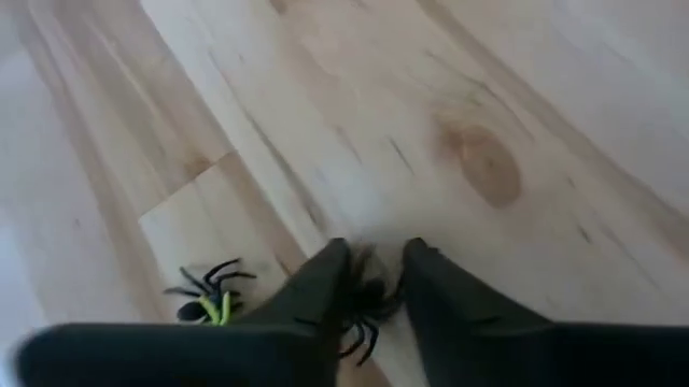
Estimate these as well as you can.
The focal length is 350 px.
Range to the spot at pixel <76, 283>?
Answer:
Looking through the camera, the spot at pixel <76, 283> is about 11.2 cm away.
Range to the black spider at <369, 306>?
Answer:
Looking through the camera, the black spider at <369, 306> is about 9.6 cm away.
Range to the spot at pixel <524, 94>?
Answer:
Looking through the camera, the spot at pixel <524, 94> is about 10.9 cm away.
